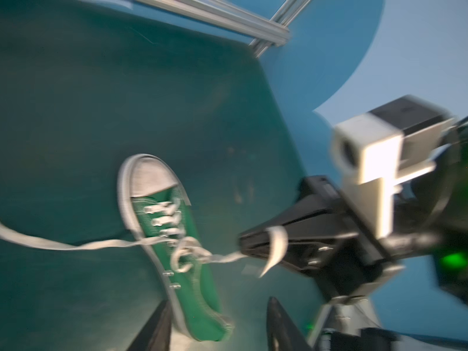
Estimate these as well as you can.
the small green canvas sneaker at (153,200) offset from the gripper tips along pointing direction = 16.1 centimeters.
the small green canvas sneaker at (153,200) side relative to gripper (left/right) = Left.
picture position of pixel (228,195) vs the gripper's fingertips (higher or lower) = Higher.
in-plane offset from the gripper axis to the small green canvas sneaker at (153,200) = Left 8.2 centimeters and down 4.0 centimeters.
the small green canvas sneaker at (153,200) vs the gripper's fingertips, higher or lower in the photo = Higher.
